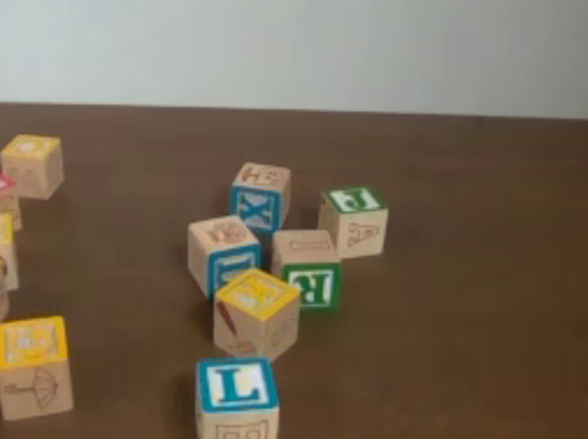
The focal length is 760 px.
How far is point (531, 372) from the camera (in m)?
0.359
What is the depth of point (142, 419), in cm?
33.2
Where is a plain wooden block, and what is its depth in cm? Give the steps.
Pixel: (33, 152)
Edge pixels: (32, 135), (32, 198)
Size in the image = 198 - 135 = 63 px
Actual size: about 4.2 cm
Distance from the camera = focal length * actual size / size in the image = 760 * 4.2 / 63 = 50.7 cm
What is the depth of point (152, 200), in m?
0.505
